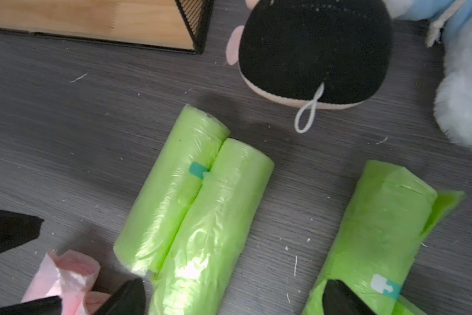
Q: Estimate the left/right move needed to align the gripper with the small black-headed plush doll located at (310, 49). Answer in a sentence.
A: Laterally, the small black-headed plush doll located at (310, 49) lies away from the gripper tips by 4.6 cm to the right.
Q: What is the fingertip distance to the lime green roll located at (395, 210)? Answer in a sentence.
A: The distance from the fingertips to the lime green roll located at (395, 210) is 13.2 cm.
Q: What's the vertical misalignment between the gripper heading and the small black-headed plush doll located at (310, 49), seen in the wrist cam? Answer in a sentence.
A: In the wrist camera image, the vertical offset of the small black-headed plush doll located at (310, 49) from the gripper's pointing line is 7.6 cm up.
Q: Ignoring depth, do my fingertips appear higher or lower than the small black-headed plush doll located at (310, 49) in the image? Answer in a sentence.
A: The fingertips are lower in the image.
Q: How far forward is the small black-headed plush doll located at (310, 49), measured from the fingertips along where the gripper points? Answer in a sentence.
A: Along the tool axis, the small black-headed plush doll located at (310, 49) sits beyond the tool tip by 10.5 cm.
